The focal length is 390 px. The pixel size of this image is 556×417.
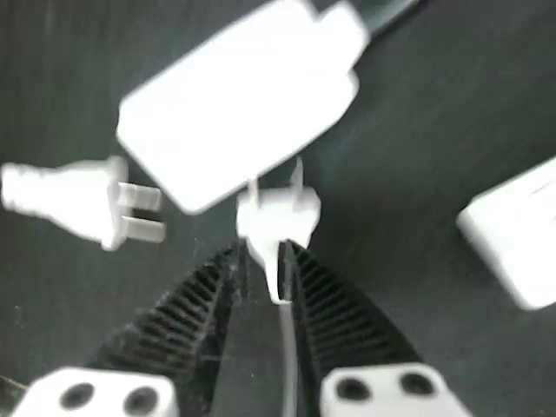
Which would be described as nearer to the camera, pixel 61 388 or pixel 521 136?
pixel 61 388

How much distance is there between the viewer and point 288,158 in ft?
0.389

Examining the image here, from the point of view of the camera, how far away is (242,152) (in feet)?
0.316

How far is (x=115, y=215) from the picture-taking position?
0.129 m

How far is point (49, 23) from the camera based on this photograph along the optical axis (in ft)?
0.337

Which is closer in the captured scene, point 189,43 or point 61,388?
point 61,388

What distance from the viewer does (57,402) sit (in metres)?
0.071

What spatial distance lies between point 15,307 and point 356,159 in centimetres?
15.0

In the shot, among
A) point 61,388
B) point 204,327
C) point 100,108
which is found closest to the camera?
point 61,388

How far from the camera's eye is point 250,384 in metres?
0.178

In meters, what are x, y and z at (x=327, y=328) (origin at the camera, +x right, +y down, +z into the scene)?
(0.013, 0.029, 0.092)

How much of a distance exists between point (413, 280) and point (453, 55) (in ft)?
0.247

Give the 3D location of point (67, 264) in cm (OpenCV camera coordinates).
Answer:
(-7.7, 2.3, 14.8)

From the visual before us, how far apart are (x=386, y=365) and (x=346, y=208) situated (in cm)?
5.4

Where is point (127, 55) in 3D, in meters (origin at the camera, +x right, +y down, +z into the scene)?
(-0.039, -0.039, 0.105)

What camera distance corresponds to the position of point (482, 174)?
0.116 m

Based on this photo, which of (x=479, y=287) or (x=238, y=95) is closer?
(x=238, y=95)

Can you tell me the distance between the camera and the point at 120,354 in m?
0.085

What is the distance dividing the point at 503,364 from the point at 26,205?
0.616 ft

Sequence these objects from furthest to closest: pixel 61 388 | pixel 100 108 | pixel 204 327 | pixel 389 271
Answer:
1. pixel 389 271
2. pixel 100 108
3. pixel 204 327
4. pixel 61 388

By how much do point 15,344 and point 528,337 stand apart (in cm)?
21.4

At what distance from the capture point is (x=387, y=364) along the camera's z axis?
3.27 inches

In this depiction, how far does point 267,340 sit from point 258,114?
10.4 centimetres
